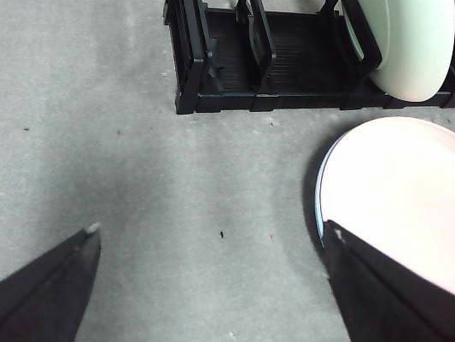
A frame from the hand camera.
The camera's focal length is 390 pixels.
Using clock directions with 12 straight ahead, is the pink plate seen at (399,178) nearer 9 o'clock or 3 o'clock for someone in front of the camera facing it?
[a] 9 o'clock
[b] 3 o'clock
[a] 9 o'clock

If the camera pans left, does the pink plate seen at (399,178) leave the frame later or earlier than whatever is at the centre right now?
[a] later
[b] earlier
[b] earlier

